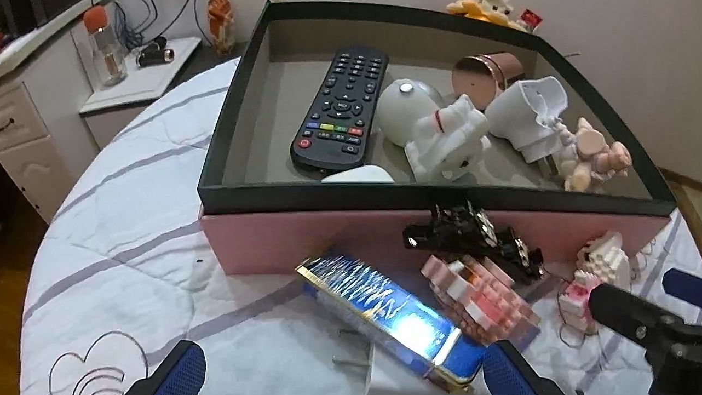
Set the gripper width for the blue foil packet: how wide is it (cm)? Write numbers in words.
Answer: two centimetres
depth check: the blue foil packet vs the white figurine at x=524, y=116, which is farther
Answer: the white figurine
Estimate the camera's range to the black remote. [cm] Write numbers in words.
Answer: nineteen centimetres
